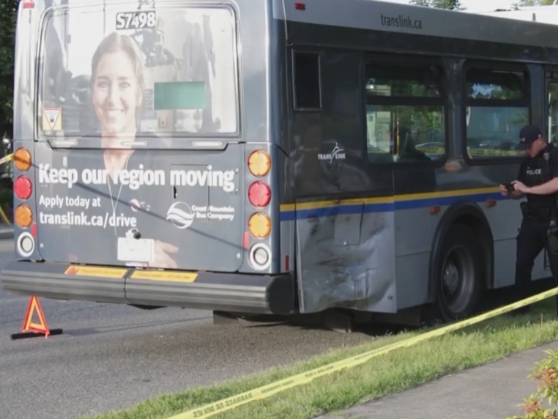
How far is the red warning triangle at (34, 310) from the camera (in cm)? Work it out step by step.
Endpoints: (34, 295), (34, 332)
Real size ≈ 33.5 cm
Size in pixels = 332 − 295 = 37 px
Focal length ≈ 1130 px
Depth = focal length × real size ÷ size in pixels = 1130 × 33.5 ÷ 37 = 1023.1 cm
